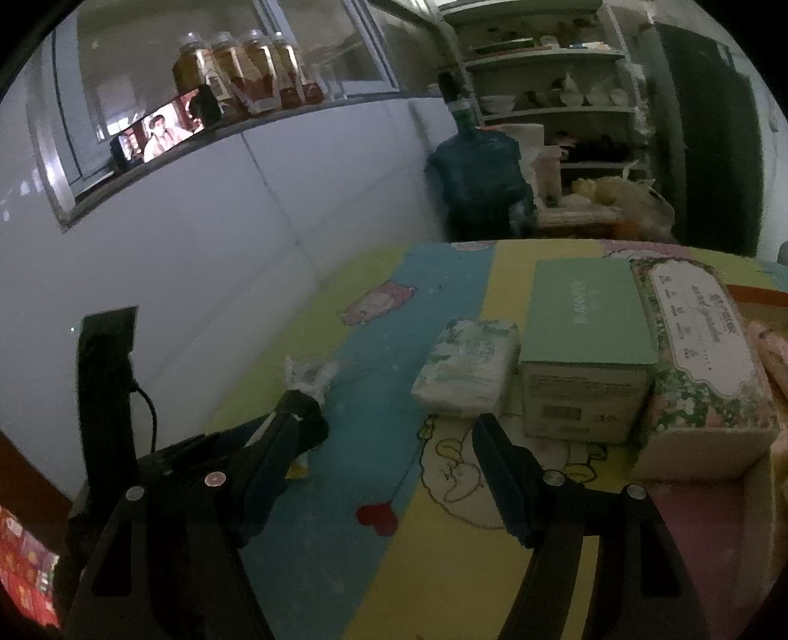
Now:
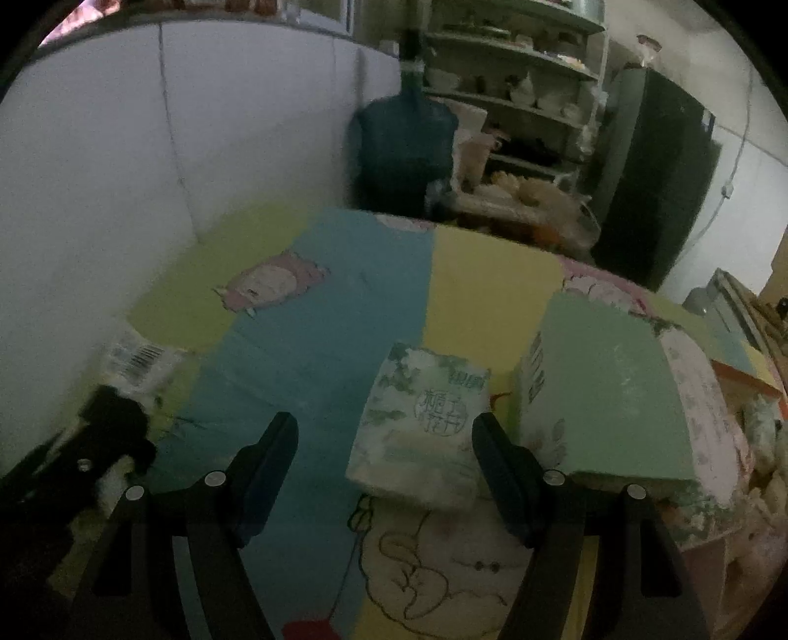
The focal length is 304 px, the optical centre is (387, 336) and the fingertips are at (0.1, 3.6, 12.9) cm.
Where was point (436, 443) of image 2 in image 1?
[470, 368]
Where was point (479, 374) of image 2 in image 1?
[506, 327]
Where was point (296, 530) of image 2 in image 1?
[379, 440]
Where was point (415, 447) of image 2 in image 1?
[456, 372]
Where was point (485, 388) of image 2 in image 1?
[510, 334]
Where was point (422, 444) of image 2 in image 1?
[461, 370]
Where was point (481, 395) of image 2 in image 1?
[506, 339]
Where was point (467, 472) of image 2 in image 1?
[489, 384]
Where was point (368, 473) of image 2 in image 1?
[425, 390]
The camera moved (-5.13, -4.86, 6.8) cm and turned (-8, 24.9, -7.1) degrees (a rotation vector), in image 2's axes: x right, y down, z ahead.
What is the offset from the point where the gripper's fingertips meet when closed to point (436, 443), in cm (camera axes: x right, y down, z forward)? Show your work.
In image 1: (470, 368)
Lens distortion: small
Corrected for the turn = (470, 368) rotated by (8, -24.9, 7.1) degrees = (334, 326)
Parallax in y = 326 - 443 = -117 px
Pixels from centre = 326 - 336 = -10 px
Depth = (focal length × move down - pixels from centre × move ahead) / parallax = (304 × (-4.86) - (-10) × 6.8) / (-117) = (-1477.44 - (-68)) / (-117) = -1409.44 / (-117) = 12.0 cm
Right of the camera ≈ 2.1 cm
Down from the camera ≈ 4.5 cm
From the fingertips = (right, down, depth) - fingertips = (2.1, 4.5, 12.0) - (0.1, 3.6, 12.9) = (2.0, 0.9, -0.9) cm
If I closed now, would that point be between the fingertips? yes
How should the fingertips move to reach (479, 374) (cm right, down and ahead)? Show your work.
In image 1: (506, 327)
Lens distortion: small
Corrected for the turn = (506, 327) rotated by (8, -24.9, 7.1) degrees = (372, 292)
Parallax in x = 372 - 479 = -107 px
Pixels from centre = 372 - 387 = -15 px
Depth = (focal length × move right - pixels from centre × move ahead) / parallax = (304 × (-5.13) - (-15) × 6.8) / (-107) = (-1559.52 - (-102)) / (-107) = -1457.52 / (-107) = 13.6 cm
Right of the camera ≈ 4.3 cm
Down from the camera ≈ 1.8 cm
From the fingertips = (right, down, depth) - fingertips = (4.3, 1.8, 13.6) - (0.1, 3.6, 12.9) = (4.2, -1.8, 0.7) cm
If I closed now, would that point be between the fingertips? maybe
